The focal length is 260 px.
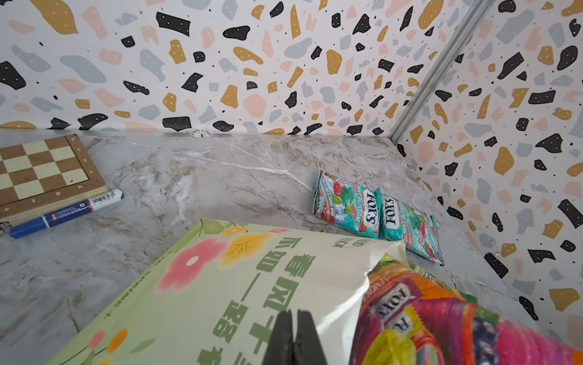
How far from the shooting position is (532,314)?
592 millimetres

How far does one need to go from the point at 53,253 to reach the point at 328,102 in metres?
0.605

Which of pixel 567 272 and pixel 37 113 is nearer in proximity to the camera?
pixel 37 113

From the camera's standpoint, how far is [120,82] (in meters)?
0.489

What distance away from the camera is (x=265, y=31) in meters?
0.515

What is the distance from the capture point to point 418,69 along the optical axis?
0.725m

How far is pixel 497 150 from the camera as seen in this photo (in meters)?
0.636

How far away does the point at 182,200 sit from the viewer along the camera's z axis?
0.468 m

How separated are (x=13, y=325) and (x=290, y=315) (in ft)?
1.271

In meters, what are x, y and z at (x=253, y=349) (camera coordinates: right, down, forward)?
(-0.019, 0.077, 0.133)

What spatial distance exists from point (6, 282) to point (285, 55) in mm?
545

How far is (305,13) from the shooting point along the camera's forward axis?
20.37 inches

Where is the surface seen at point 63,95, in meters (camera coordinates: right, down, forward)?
(-0.398, -0.142, 0.471)

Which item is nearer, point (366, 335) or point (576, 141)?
point (366, 335)

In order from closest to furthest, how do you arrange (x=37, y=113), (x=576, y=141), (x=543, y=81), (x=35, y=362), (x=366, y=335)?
(x=366, y=335) < (x=35, y=362) < (x=37, y=113) < (x=576, y=141) < (x=543, y=81)

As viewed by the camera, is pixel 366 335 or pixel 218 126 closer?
pixel 366 335

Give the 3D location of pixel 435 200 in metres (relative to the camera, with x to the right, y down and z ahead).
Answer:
(0.393, 0.045, 0.705)

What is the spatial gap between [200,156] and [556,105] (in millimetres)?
753

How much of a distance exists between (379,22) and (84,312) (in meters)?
0.707

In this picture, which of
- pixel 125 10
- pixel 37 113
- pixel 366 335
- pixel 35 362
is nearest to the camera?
pixel 366 335

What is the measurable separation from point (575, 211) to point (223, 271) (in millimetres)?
715

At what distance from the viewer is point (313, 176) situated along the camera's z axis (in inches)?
24.24

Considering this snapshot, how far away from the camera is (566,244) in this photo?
538 mm
